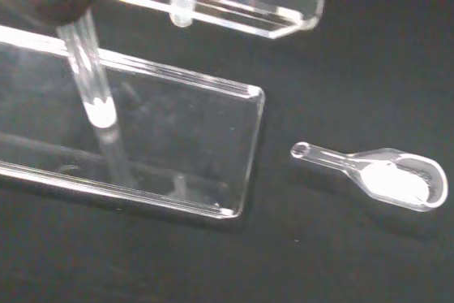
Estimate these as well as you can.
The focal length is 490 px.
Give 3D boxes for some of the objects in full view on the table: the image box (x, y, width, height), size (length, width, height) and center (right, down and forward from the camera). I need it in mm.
1. clear glass weighing funnel: [291, 142, 157, 70]; [104, 31, 23]; [96, 15, 326] mm

